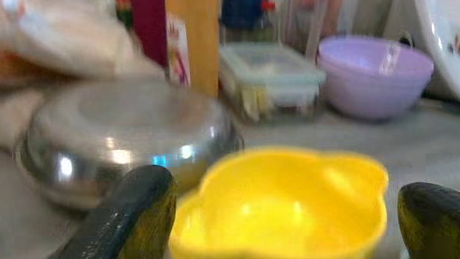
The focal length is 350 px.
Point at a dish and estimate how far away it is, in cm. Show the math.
Location: (98, 130)
Endpoints: (15, 158), (230, 120)
Apparent span = √((230 - 15)² + (158 - 120)²) = 218 px
True span ≈ 16.0 cm
Distance from the camera = focal length · true span / apparent span = 350 · 16.0 / 218 = 25.7 cm
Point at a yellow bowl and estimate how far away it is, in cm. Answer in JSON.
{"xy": [284, 222], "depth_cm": 24.7}
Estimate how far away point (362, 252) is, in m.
0.17
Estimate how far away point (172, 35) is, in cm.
34.5
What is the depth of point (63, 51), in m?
0.29
